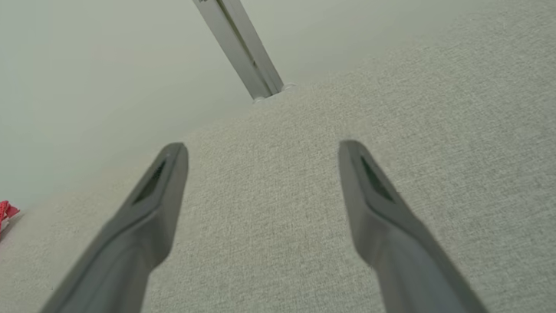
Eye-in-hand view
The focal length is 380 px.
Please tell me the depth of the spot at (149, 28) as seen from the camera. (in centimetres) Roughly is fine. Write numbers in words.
Seventy-one centimetres
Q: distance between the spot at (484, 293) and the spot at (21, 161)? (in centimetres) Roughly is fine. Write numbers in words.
One hundred four centimetres
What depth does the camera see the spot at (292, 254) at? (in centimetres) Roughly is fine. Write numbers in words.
Twenty-six centimetres
